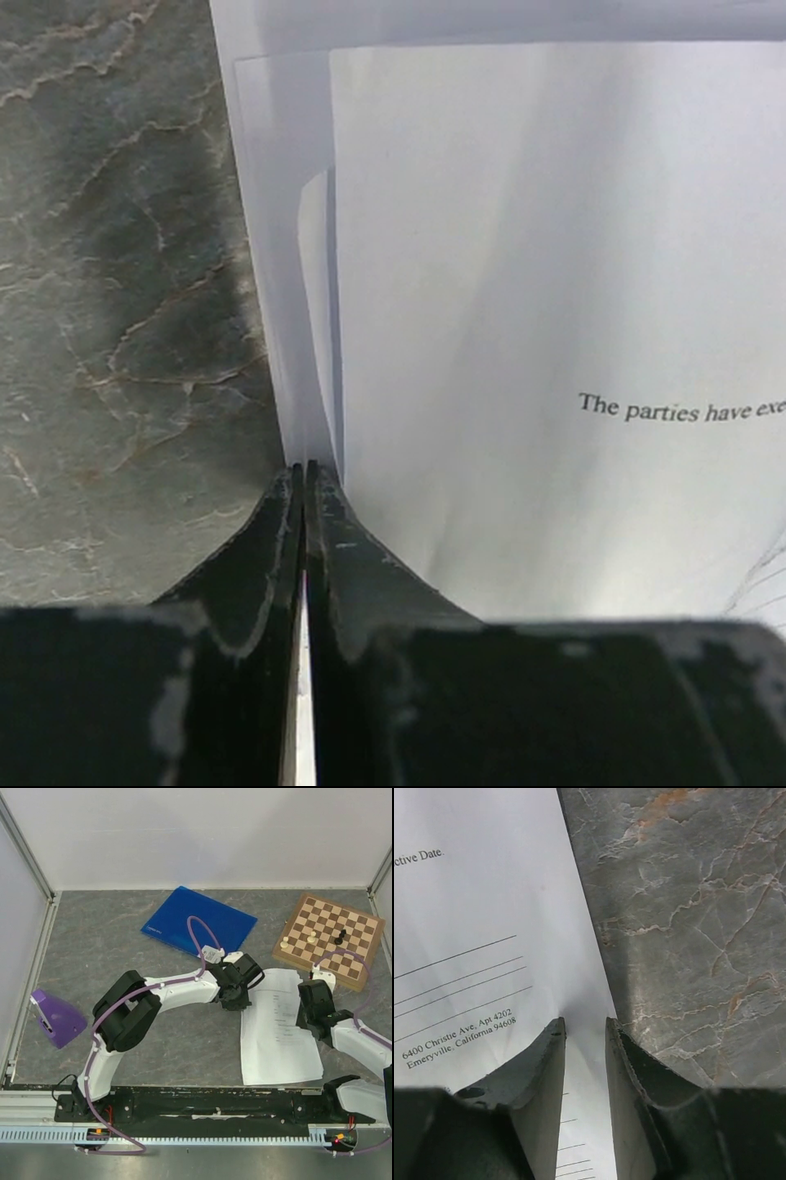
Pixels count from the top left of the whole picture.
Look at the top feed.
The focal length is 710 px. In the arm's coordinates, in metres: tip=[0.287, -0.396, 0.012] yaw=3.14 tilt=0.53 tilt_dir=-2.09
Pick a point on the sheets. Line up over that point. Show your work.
Sheets: at (592, 295)
Going straight down, the gripper lands at: (303, 483)
Gap right in the picture: about 0.061 m
Gap up in the picture: about 0.037 m
Picture right, in the arm's axes = (cos(yaw), sin(yaw)) = (cos(3.14), sin(3.14)) = (-1.000, 0.002)
Picture up, in the arm's axes = (-sin(yaw), cos(yaw)) = (-0.002, -1.000)
Move = gap right * picture right + gap up * picture up = 0.061 * (-1.000, 0.002) + 0.037 * (-0.002, -1.000) = (-0.061, -0.037) m
Target = tip + move = (0.287, -0.396) + (-0.061, -0.037) = (0.226, -0.433) m
Length of the move = sqrt((-0.061)^2 + (-0.037)^2) = 0.071 m
Lined up before the move (within 0.02 m)? 0.071 >= 0.02, so no
